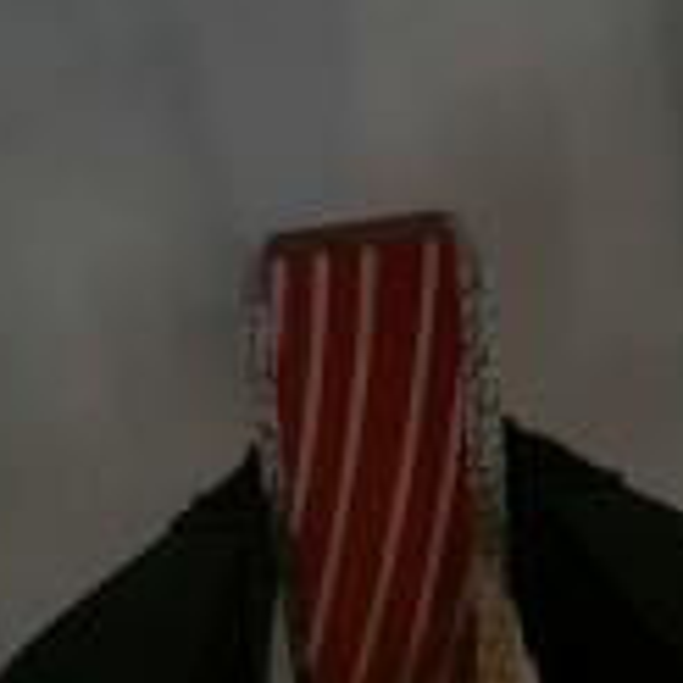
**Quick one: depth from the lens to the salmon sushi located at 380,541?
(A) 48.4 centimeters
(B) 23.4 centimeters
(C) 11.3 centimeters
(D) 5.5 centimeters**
C

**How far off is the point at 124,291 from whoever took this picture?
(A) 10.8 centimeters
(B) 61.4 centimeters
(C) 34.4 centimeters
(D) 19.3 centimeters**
D

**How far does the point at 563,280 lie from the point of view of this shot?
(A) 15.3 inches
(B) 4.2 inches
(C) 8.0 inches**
C

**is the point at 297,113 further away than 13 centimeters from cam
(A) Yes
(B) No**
A

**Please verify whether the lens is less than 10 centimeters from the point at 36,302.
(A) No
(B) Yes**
A

